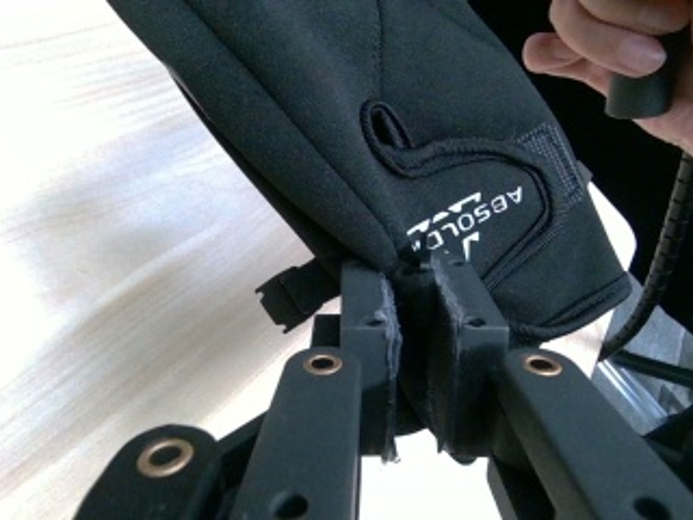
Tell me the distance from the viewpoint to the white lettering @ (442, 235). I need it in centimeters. Estimated at 10.4 centimeters.
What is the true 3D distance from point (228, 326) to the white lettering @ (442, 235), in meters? I get 0.136 meters.
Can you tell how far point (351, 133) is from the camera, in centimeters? The camera is 9.4 centimeters from point (351, 133).
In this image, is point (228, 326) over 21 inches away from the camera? no
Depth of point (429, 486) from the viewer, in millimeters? I'd say 224 millimeters.
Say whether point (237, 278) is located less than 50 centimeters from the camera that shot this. yes
